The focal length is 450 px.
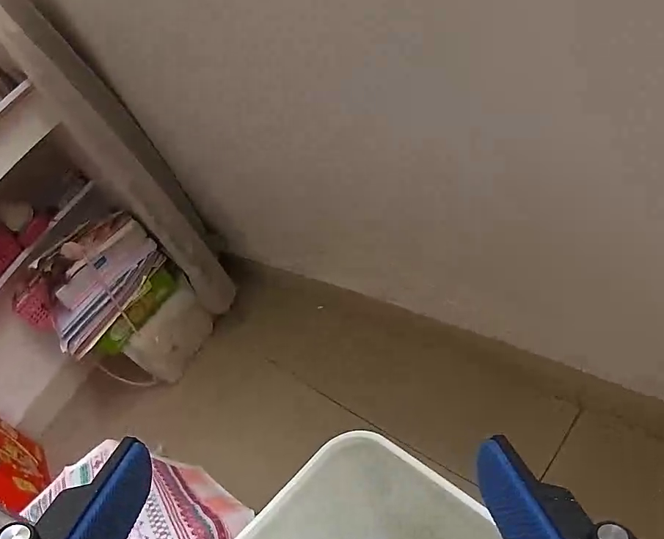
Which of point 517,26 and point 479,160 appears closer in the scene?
point 517,26

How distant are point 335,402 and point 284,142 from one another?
0.436 m

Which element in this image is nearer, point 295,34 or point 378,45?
point 378,45

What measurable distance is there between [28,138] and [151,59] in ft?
1.068

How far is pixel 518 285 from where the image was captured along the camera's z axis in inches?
19.04

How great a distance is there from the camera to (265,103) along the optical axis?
1.850 ft

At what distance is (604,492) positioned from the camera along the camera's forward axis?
0.432 m

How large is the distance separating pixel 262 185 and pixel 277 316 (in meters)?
0.353

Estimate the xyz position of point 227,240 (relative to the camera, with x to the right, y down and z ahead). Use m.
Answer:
(-0.256, -0.073, 1.087)

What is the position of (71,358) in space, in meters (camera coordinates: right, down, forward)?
(-0.808, 0.257, 1.214)

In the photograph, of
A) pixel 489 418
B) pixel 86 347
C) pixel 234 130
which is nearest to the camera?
pixel 489 418

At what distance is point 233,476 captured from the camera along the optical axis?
730 millimetres

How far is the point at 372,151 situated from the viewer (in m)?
0.498

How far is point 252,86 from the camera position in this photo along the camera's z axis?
553mm

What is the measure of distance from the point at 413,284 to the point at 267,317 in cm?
45.6

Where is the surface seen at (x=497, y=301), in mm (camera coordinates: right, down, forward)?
(205, 36, 534)

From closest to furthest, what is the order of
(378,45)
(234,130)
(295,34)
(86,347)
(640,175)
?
(640,175) → (378,45) → (295,34) → (234,130) → (86,347)

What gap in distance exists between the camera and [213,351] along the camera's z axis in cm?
101.8

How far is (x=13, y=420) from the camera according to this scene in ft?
3.594

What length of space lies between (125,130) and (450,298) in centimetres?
74.7

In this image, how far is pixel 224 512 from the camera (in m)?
0.458

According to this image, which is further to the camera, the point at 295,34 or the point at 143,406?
the point at 143,406

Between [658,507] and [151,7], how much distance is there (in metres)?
0.938
